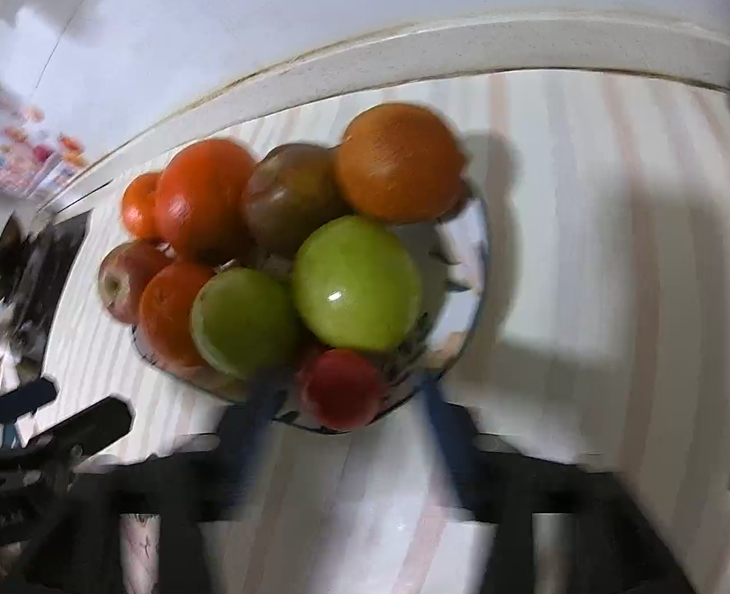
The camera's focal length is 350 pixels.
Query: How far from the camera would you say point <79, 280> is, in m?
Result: 0.410 m
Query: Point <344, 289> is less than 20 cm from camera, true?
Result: yes
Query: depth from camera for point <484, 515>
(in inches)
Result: 2.7 in
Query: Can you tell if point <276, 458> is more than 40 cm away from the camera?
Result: no
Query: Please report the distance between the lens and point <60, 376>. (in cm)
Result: 35.1 cm
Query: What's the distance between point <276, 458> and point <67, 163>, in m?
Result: 0.715 m
